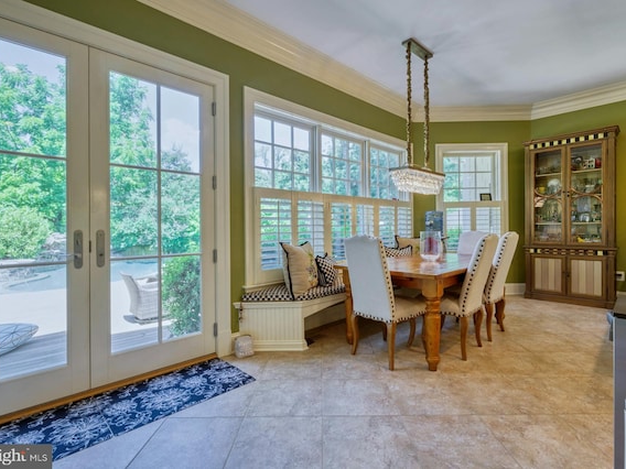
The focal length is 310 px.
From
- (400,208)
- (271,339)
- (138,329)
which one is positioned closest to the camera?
(138,329)

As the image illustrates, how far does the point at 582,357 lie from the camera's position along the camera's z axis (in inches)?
96.0

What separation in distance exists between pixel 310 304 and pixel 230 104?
1917mm

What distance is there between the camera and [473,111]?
469cm

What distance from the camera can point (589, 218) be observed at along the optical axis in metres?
4.00

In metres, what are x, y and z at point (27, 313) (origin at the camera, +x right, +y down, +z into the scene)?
(-1.68, 0.46, 1.93)

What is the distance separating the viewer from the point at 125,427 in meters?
1.77

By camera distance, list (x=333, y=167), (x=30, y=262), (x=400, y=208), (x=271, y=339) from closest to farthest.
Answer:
(x=30, y=262)
(x=271, y=339)
(x=333, y=167)
(x=400, y=208)

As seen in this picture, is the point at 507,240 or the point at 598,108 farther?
the point at 598,108

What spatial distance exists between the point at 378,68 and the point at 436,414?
3.46m

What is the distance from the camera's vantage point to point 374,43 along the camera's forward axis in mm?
3045

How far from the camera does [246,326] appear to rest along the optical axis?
2.82m

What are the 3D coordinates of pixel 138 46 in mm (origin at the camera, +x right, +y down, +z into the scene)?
(-1239, -1342, 2296)

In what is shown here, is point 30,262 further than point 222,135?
No

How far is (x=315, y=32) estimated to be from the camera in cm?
289

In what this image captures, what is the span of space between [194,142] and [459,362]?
279 centimetres

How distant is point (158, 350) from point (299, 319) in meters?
1.11

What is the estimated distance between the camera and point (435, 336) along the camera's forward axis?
2.34 meters

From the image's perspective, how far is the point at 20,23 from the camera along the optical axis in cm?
191

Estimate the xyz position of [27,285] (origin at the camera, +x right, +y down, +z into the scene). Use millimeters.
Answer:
(-1682, 303, 1934)

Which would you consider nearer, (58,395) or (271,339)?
(58,395)

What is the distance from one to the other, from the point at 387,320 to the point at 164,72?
2552mm

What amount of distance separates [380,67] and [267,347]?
10.6 ft
